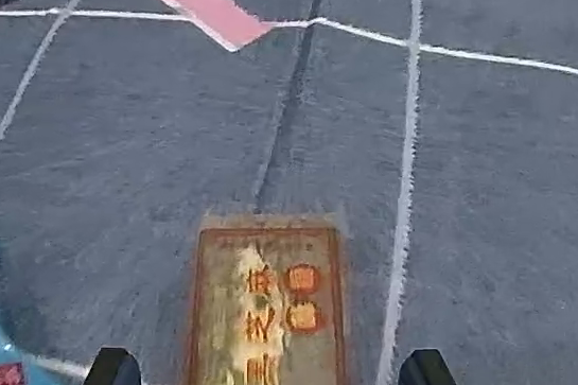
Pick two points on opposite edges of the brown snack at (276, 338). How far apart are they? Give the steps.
Actual span ≈ 3.0 cm
Edge pixels: (189, 338), (344, 338)
Span in pixels = 344 − 189 = 155 px
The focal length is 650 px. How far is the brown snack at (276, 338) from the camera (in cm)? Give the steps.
Distance from the camera = focal length × actual span / span in pixels = 650 × 3.0 / 155 = 12.6 cm
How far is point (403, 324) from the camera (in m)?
0.149
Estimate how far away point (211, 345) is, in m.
0.125
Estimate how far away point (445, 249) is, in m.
0.161
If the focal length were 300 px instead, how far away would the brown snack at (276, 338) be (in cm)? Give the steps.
Distance from the camera = focal length × actual span / span in pixels = 300 × 3.0 / 155 = 5.8 cm
